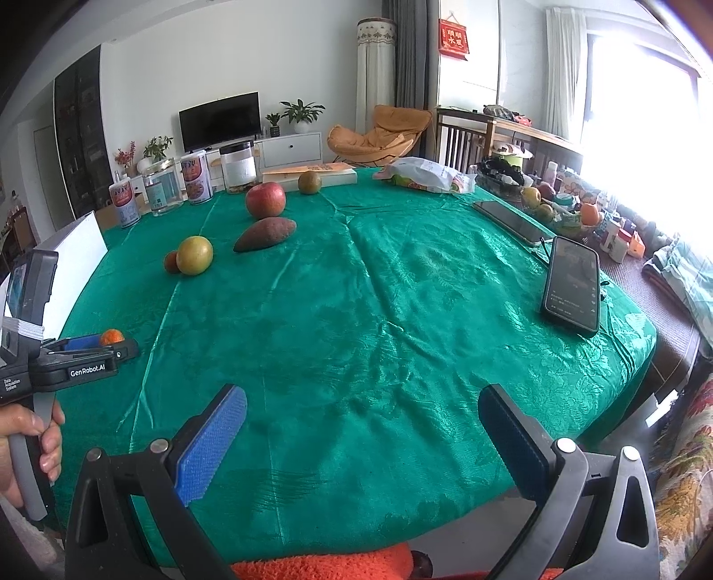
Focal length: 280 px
Operator: The plastic bag at (x=428, y=174) — depth?
Robot: 511mm
Operator: Give the pixel coordinates of a flat white box.
Robot: (x=340, y=179)
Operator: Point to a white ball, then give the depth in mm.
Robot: I can't tell, because I don't see any white ball.
Operator: Quick one: depth of the apple at (x=265, y=200)?
Robot: 395mm
Operator: Camera-to-spot at (x=346, y=399) range?
Robot: 190mm
